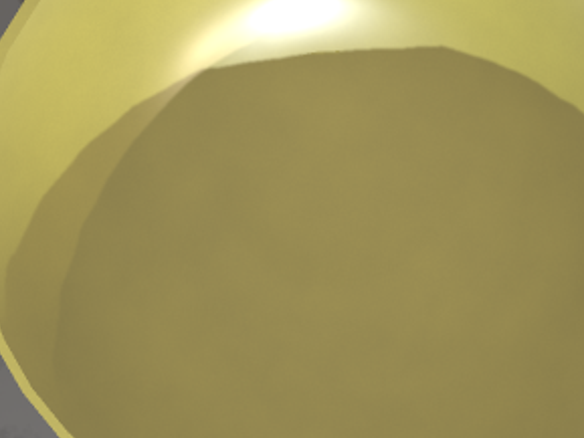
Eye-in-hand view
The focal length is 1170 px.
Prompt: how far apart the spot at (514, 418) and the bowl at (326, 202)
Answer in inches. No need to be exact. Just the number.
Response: 4

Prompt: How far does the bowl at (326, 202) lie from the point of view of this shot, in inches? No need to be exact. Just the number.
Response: 15

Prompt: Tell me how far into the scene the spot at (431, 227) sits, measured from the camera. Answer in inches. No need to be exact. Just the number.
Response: 15

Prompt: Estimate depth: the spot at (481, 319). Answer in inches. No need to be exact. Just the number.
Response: 14

